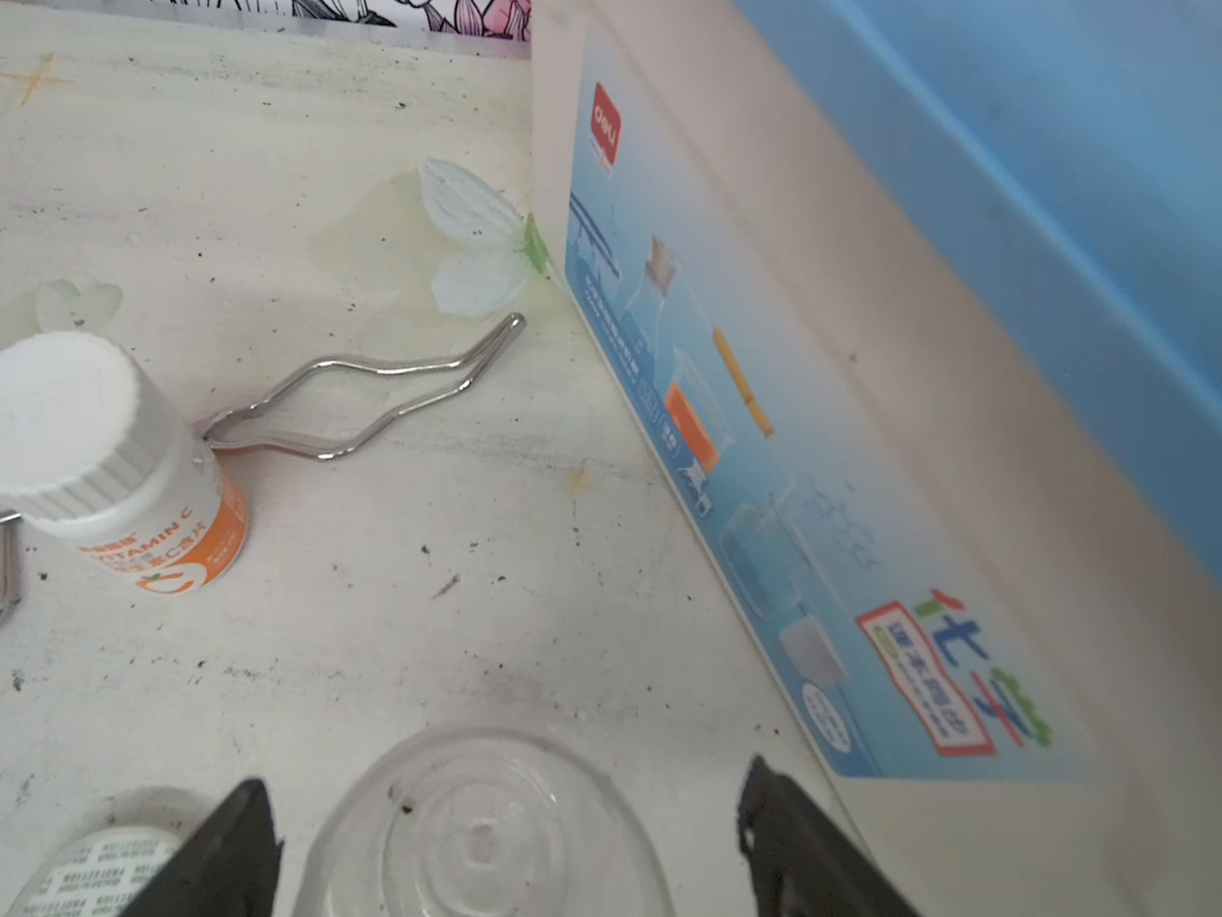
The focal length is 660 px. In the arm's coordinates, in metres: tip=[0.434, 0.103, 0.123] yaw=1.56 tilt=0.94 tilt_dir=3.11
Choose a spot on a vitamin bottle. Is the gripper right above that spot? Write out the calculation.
Vitamin bottle: pixel (101, 456)
Spot straight below the gripper: (504, 800)
Gap right in the image: about -0.096 m
Gap up in the image: about 0.065 m
Image right, in the arm's axes = (cos(yaw), sin(yaw)) = (cos(1.56), sin(1.56)) = (0.011, 1.000)
Image up, in the arm's axes = (-sin(yaw), cos(yaw)) = (-1.000, 0.011)
Move = gap right * image right + gap up * image up = -0.096 * (0.011, 1.000) + 0.065 * (-1.000, 0.011) = (-0.066, -0.095) m
New position = tip + move = (0.434, 0.103) + (-0.066, -0.095) = (0.368, 0.008) m
Length of the move = sqrt((-0.066)^2 + (-0.095)^2) = 0.116 m
Lined up (within 0.02 m)? 0.116 >= 0.02, so no
